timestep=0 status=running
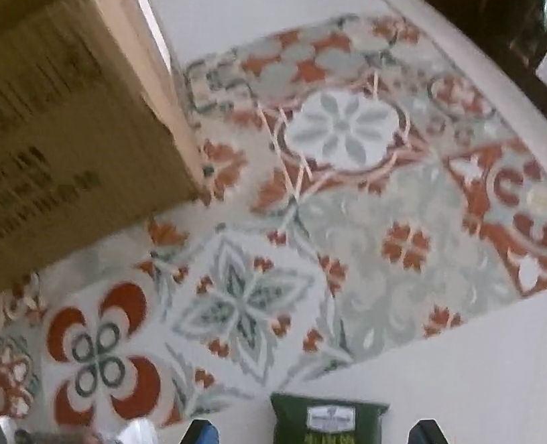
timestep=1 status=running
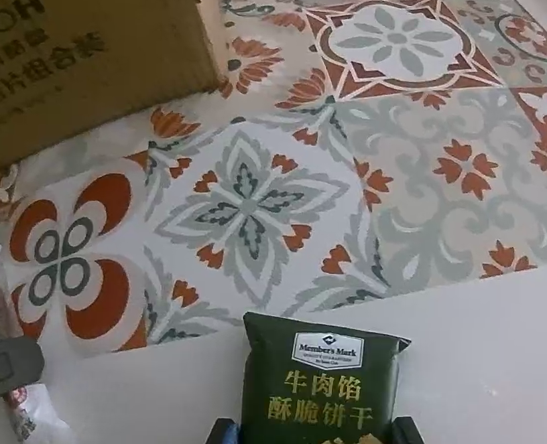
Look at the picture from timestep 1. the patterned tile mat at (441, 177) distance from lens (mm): 156
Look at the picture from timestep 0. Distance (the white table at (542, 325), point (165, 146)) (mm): 209
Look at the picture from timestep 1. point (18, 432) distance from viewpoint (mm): 131
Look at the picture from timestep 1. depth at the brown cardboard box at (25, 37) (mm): 147
